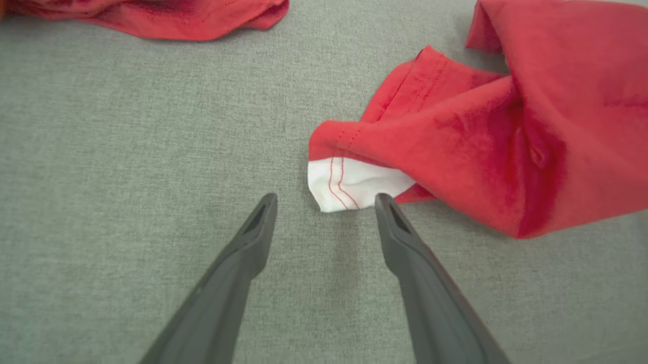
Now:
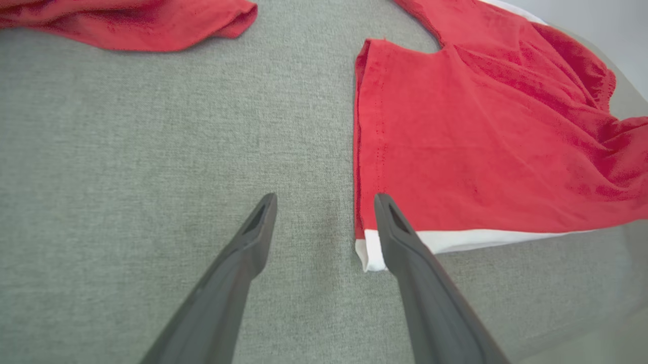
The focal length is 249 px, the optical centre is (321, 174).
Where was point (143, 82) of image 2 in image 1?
[176, 68]
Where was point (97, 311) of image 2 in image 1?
[117, 285]
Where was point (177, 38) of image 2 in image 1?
[211, 28]
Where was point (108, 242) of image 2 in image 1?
[132, 217]
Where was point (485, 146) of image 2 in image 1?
hidden
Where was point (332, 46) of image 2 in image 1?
[361, 38]
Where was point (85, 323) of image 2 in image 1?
[104, 296]
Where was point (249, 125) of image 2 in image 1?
[276, 111]
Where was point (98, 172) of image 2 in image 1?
[129, 149]
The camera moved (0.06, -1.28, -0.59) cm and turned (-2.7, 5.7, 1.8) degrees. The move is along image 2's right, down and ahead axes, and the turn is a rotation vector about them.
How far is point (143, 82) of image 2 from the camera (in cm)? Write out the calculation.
Match in image 1: (176, 68)
Lens distortion: small
With the camera's turn undone = (176, 68) rotated by (2.7, -5.7, -1.8) degrees = (133, 51)
Parallax in y = 51 - 82 = -31 px
Pixels from centre = 51 - 174 = -123 px
Depth = (focal length * move down - pixels from centre * move ahead) / parallax = (249 * (-1.28) - (-123) * (-0.59)) / (-31) = (-318.72 - 72.57) / (-31) = -391.29 / (-31) = 12.6 cm
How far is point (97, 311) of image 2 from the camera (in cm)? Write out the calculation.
Match in image 1: (117, 285)
Lens distortion: too large to triangulate
Depth: about 9.8 cm
